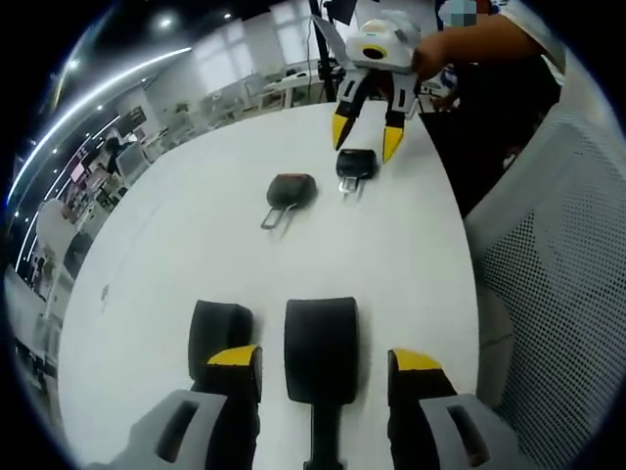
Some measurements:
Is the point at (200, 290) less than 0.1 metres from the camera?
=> no
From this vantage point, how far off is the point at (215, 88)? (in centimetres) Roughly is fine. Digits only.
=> 245
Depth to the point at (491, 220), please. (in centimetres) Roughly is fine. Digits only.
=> 16
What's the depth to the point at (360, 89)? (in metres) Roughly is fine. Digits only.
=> 0.21
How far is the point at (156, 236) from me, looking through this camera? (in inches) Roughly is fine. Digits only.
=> 11
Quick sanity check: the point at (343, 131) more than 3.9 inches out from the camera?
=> yes
